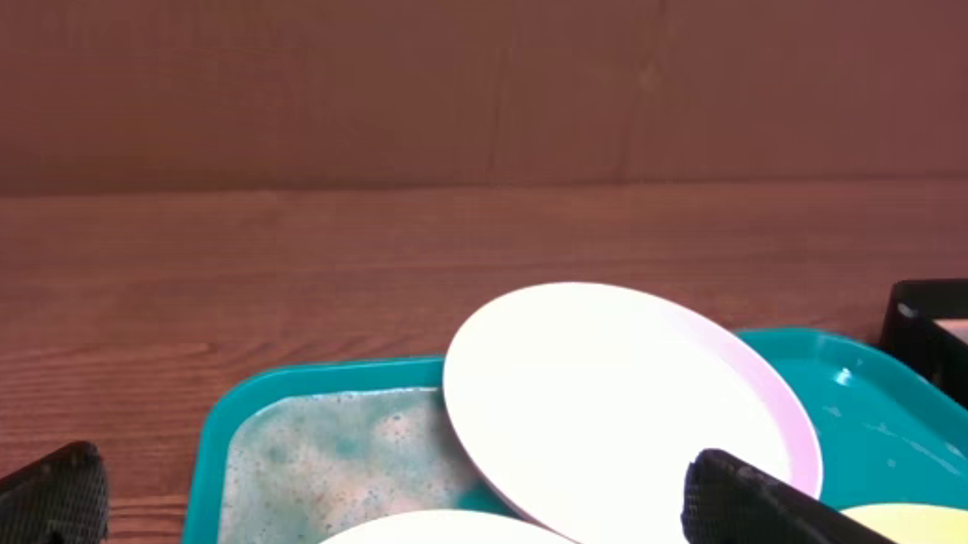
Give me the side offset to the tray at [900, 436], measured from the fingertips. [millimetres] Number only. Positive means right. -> +279
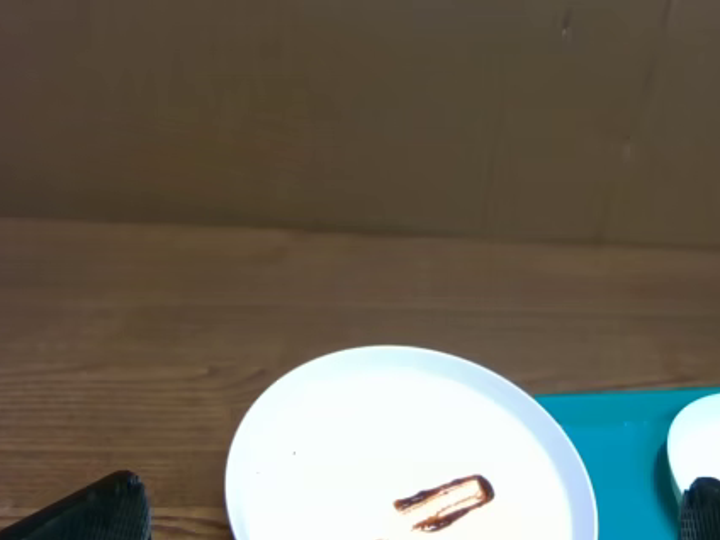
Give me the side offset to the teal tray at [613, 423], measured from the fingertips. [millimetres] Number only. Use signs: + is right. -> +130
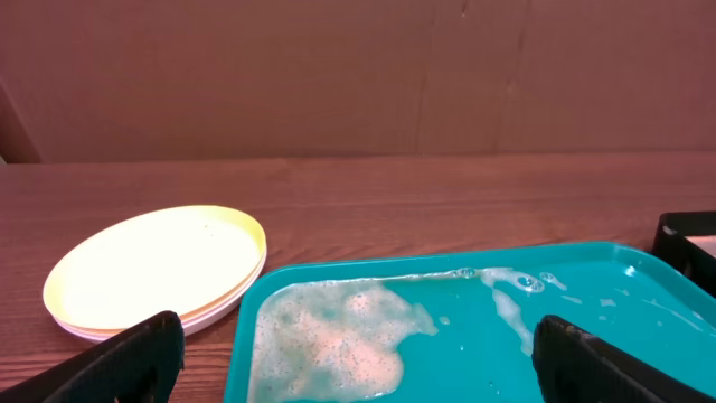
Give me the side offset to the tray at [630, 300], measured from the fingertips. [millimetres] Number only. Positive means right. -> +254
